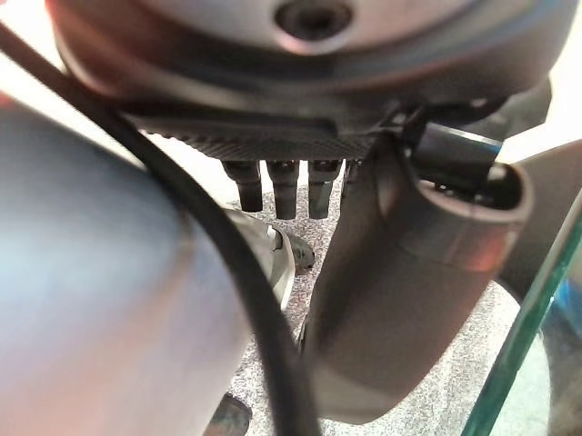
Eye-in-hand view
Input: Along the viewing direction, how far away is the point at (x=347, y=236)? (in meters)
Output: Approximately 0.082 m.
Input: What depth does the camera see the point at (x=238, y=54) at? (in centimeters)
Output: The camera is 4.6 cm from the point at (x=238, y=54).
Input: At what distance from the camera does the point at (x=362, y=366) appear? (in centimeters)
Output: Looks like 9.1 cm.
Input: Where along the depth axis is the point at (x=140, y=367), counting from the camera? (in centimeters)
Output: About 7.0 cm from the camera.
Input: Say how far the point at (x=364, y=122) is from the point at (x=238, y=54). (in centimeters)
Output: It comes to 2.9 cm.
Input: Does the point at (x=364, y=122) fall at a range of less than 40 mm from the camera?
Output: no
